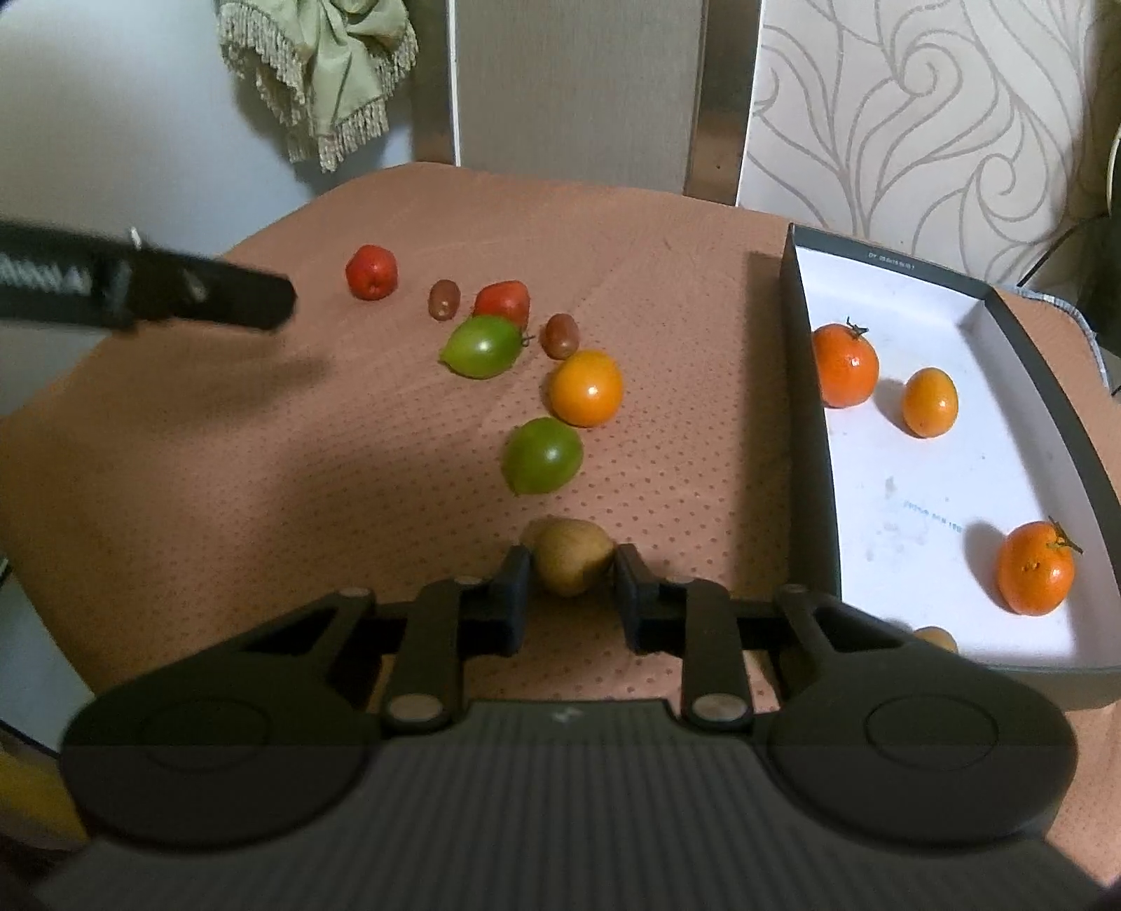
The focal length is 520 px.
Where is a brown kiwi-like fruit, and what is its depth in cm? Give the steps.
Location: (573, 561)
Edge pixels: (543, 586), (594, 523)
Size in the image = sqrt((594 - 543)^2 + (586 - 523)^2) = 81 px
Physical size ≈ 2.4 cm
Depth = focal length * physical size / size in the image = 520 * 2.4 / 81 = 15.4 cm
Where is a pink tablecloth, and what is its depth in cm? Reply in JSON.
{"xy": [281, 456], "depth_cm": 20.3}
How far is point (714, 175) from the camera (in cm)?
48.2
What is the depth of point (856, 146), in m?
0.45
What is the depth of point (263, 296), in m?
0.13
